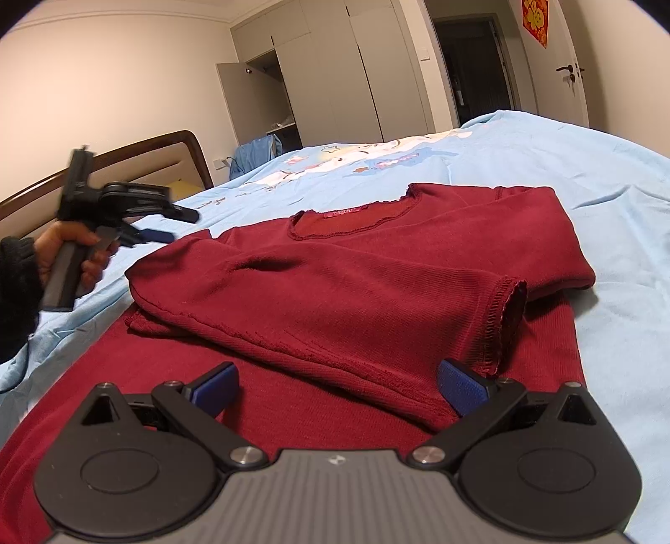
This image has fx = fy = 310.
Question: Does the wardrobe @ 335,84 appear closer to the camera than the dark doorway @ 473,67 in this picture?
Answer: Yep

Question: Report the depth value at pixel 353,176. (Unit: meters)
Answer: About 0.665 m

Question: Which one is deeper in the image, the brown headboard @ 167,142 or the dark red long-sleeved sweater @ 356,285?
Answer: The brown headboard

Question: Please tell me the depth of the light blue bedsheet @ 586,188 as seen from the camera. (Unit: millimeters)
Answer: About 267 mm

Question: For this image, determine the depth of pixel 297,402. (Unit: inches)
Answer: About 5.3 in

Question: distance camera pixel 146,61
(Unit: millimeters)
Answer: About 1673 mm

